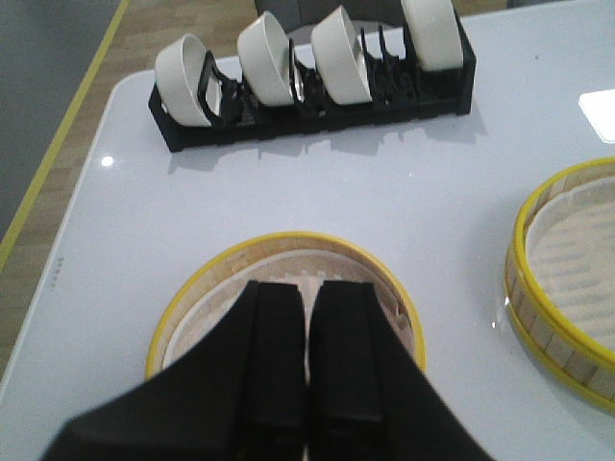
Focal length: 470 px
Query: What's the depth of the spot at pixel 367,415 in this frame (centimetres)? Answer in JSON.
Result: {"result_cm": 7.1}
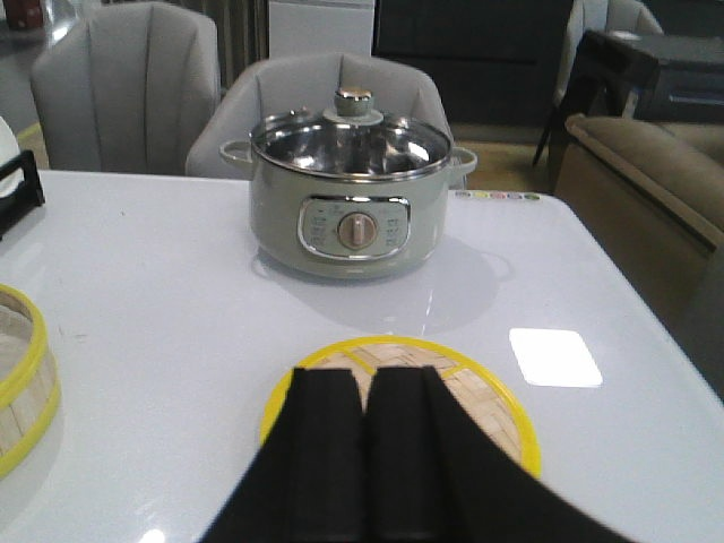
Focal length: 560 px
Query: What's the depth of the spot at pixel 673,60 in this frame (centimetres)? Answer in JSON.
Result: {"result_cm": 162.3}
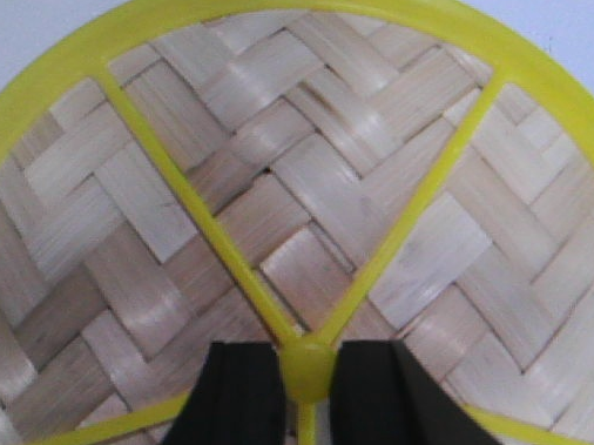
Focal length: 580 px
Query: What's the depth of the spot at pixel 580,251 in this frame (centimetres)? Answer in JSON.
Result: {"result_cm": 14.5}
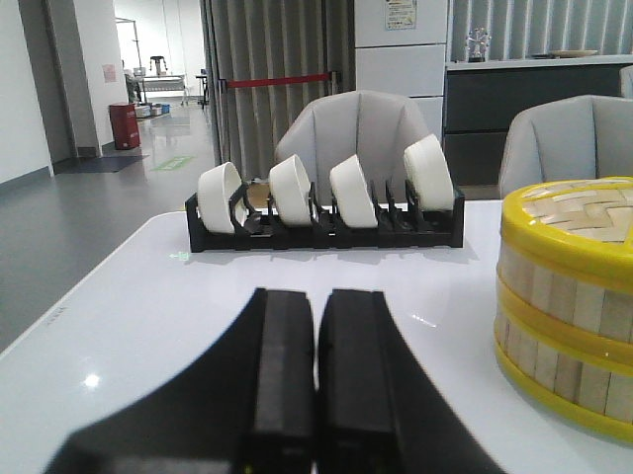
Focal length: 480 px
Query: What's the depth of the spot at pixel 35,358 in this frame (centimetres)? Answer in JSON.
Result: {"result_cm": 47.9}
